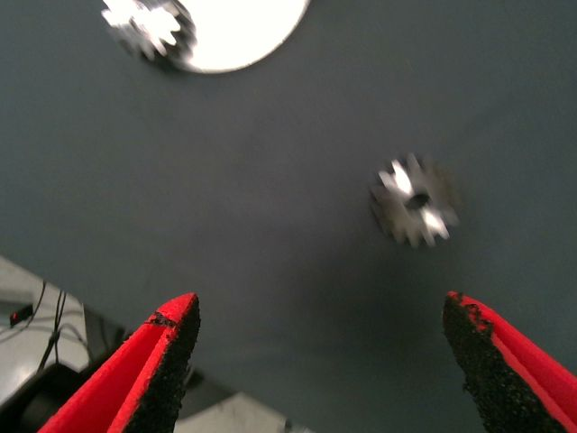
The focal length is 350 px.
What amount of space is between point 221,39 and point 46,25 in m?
0.10

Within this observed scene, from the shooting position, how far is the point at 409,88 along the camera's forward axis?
210 mm

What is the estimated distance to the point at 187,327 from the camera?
0.270 feet

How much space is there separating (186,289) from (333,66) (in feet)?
0.59

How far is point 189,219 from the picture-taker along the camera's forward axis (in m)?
0.23

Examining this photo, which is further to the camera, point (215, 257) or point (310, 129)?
point (215, 257)

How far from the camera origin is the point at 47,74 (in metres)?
0.21

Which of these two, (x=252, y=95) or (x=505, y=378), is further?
(x=252, y=95)

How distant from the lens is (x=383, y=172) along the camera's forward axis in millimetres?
225

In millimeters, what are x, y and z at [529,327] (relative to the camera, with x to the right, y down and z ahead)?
(176, 86, 255)

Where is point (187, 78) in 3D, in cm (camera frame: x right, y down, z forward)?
(-6.4, -8.0, 20.8)

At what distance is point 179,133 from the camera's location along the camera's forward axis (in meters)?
0.22

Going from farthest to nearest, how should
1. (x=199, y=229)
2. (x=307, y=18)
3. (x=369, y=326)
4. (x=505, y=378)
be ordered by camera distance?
(x=369, y=326), (x=199, y=229), (x=307, y=18), (x=505, y=378)

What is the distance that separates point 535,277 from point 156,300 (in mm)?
277

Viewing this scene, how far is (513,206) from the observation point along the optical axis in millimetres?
226

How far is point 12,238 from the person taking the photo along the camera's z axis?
0.787 ft

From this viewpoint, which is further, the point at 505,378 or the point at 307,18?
the point at 307,18

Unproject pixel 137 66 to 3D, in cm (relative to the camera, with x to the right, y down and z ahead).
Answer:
(-9.4, -8.8, 20.7)

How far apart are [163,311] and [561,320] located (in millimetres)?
294

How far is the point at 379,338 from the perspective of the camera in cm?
26.0

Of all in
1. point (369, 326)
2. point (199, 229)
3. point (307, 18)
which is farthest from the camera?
point (369, 326)

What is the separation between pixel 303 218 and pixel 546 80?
0.17m

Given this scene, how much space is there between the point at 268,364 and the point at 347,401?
7.0cm
